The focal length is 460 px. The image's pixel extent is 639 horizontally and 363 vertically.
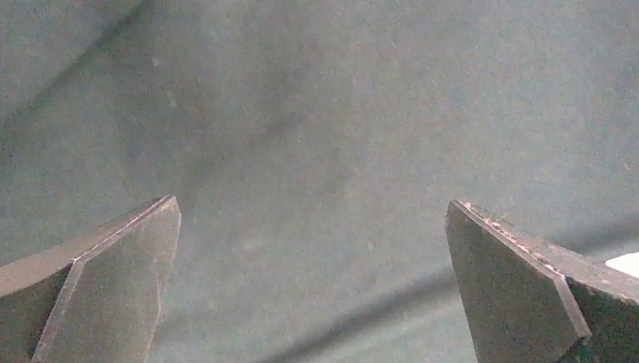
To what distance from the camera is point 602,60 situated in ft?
0.85

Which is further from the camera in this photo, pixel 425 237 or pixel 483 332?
pixel 425 237

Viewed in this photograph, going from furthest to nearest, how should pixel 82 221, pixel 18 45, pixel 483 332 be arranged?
pixel 82 221 → pixel 18 45 → pixel 483 332

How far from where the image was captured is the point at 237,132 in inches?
7.66

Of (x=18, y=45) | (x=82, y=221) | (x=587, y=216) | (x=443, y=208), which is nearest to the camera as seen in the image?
(x=18, y=45)

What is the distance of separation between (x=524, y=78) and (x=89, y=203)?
0.714 ft

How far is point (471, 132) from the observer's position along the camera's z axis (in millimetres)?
241

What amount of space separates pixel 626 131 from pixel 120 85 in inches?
11.45

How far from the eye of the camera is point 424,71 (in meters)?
0.22

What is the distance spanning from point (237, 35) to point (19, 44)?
7.6 cm

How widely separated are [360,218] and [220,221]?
70mm

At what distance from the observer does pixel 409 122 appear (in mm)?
224

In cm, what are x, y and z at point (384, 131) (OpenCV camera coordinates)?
(3.1, -2.4, 22.1)

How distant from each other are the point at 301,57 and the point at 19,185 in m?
0.12

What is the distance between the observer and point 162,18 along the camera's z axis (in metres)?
0.17

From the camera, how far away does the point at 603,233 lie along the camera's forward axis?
0.31 m

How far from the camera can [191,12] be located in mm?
172

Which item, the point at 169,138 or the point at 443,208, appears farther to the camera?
the point at 443,208

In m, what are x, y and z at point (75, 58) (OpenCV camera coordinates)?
(-0.088, -0.044, 0.163)

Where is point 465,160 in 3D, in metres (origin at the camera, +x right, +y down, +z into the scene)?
(0.078, -0.011, 0.246)

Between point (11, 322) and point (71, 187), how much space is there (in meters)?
0.12

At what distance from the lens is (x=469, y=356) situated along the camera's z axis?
11.77 inches

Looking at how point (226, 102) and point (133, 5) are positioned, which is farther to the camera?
point (226, 102)
